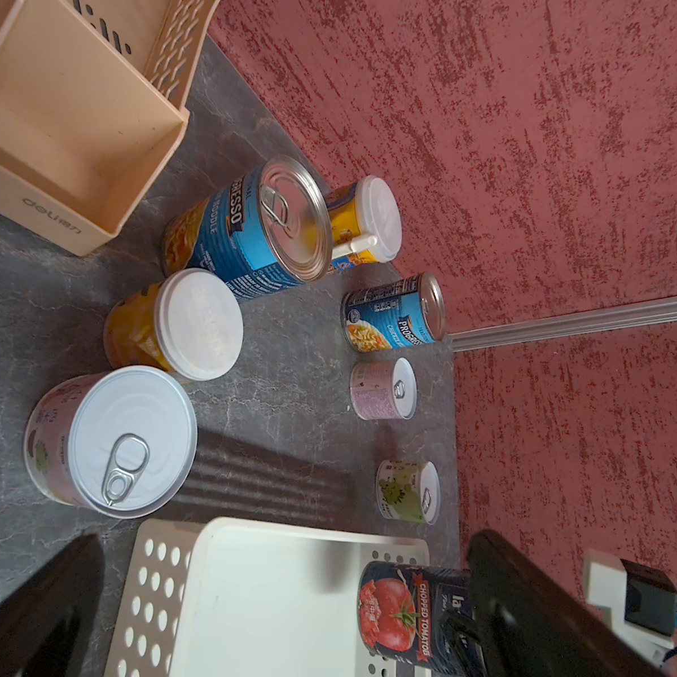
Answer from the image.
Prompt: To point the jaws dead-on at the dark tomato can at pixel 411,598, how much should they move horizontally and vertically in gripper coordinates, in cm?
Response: In the gripper frame, pointing the fingers straight at the dark tomato can at pixel 411,598 calls for a shift of 11.0cm to the right and 25.2cm down.

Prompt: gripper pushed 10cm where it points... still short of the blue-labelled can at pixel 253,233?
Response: Yes.

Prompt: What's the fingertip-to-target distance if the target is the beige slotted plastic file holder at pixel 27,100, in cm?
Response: 26.7cm away.

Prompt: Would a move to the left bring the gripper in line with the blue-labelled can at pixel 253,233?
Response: Yes.

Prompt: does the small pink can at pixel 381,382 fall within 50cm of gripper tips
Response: Yes.

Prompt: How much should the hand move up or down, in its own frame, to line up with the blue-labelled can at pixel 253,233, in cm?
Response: For the arm to point straight at the blue-labelled can at pixel 253,233, its up/down shift in gripper coordinates is 3.1cm up.

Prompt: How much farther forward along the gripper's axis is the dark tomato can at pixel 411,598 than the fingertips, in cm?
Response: 13.6cm forward.

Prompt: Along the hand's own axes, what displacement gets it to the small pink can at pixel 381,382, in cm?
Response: Measured from the fingertips in the tool frame, the small pink can at pixel 381,382 lies 12.3cm to the right, 18.1cm down and 34.7cm forward.

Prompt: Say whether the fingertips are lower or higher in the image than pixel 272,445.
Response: In the image, the fingertips appear lower than pixel 272,445.

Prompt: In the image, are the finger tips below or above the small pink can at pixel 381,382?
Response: The finger tips appear below the small pink can at pixel 381,382 in the image.

